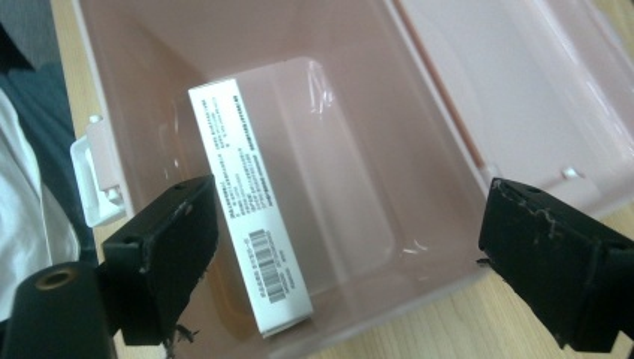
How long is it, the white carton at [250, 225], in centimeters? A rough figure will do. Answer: I make the white carton at [250, 225] about 14 centimeters.
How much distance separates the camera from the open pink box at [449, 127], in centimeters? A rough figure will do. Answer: 16 centimeters or so.
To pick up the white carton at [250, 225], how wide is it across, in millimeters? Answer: About 27 millimeters.
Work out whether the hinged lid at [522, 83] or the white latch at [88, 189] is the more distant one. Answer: Looks like the hinged lid.
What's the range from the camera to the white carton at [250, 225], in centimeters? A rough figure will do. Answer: I'd estimate 17 centimeters.
